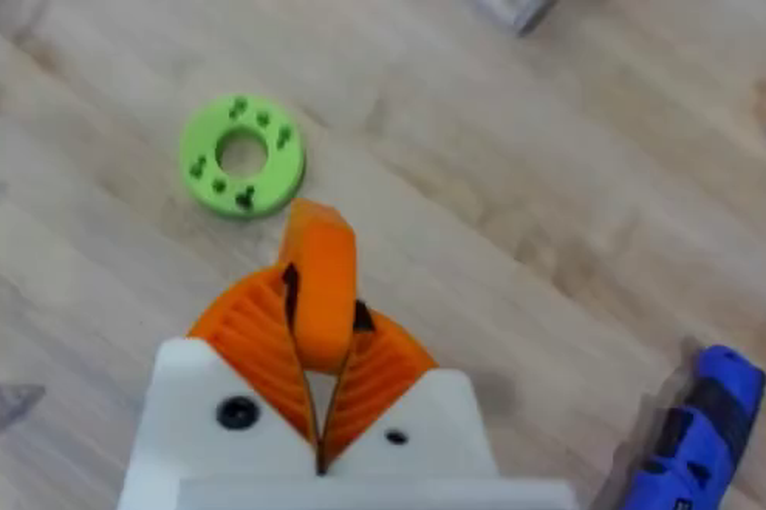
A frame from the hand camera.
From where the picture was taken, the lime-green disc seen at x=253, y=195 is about 396 mm away.
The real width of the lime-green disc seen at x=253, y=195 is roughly 86 mm.
